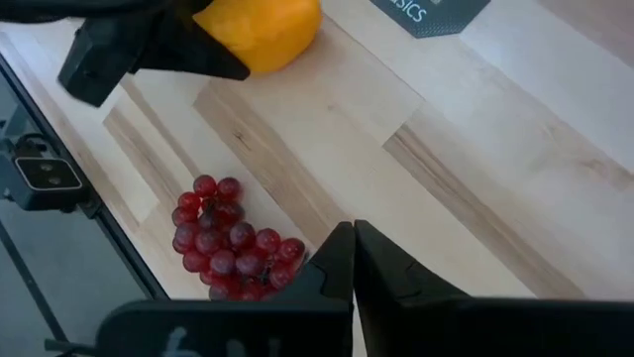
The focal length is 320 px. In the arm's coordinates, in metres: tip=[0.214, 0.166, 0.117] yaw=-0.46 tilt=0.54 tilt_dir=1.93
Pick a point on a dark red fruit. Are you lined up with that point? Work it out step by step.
Dark red fruit: pixel (205, 182)
Where the gripper would land: (410, 210)
Offset right in the picture ≈ -0.153 m
Offset up in the picture ≈ 0.018 m
Picture right, in the arm's axes = (cos(yaw), sin(yaw)) = (cos(-0.46), sin(-0.46)) = (0.896, -0.444)
Picture up, in the arm's axes = (-sin(yaw), cos(yaw)) = (0.444, 0.896)
Move = offset right × picture right + offset up × picture up = -0.153 × (0.896, -0.444) + 0.018 × (0.444, 0.896) = (-0.129, 0.084) m
Goal = tip + move = (0.214, 0.166) + (-0.129, 0.084) = (0.085, 0.250) m
Distance to move = √((-0.129)² + 0.084²) = 0.154 m
Lined up (within 0.02 m)? 0.154 ≥ 0.02, so no
